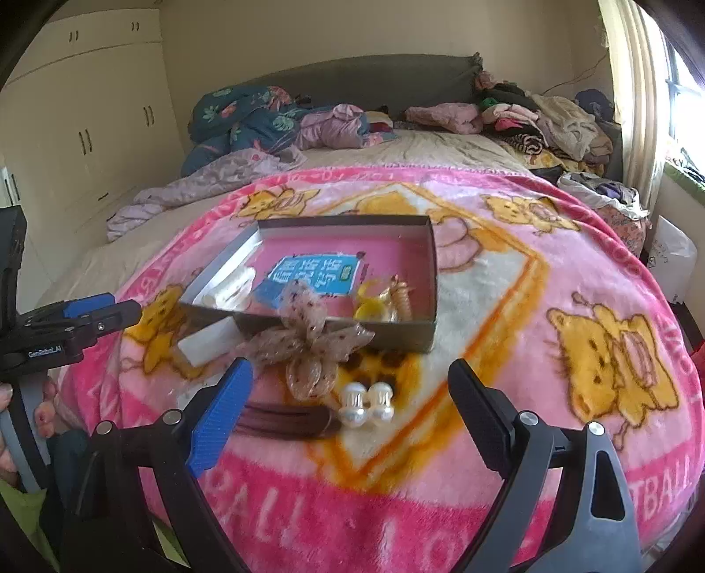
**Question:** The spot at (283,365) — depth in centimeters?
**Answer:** 25.2 centimetres.

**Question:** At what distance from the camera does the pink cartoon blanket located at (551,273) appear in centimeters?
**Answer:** 30.7 centimetres.

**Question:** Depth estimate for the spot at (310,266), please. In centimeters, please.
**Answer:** 37.3 centimetres.

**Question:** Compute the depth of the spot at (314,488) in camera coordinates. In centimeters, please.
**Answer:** 16.7 centimetres.

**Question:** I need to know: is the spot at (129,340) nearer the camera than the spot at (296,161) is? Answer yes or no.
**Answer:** Yes.

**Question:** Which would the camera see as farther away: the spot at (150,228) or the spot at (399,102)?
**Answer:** The spot at (399,102).

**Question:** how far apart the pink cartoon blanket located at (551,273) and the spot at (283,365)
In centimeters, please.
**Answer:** 36.9 centimetres.

